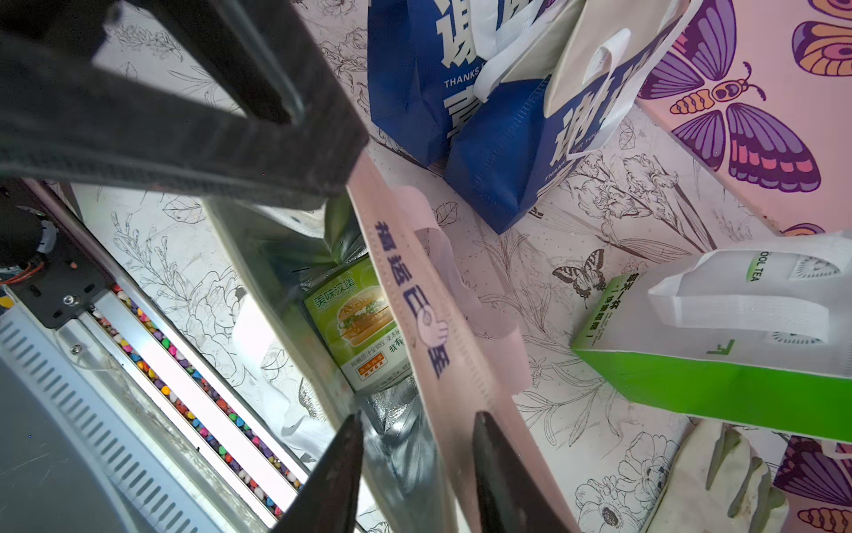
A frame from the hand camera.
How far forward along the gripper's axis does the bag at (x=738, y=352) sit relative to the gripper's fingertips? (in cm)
11.0 cm
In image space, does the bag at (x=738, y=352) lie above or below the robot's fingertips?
above
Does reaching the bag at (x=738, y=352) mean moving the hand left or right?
right
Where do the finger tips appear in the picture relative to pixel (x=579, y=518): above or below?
above
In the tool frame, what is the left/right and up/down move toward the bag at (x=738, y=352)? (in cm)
right 23.7 cm / down 6.8 cm
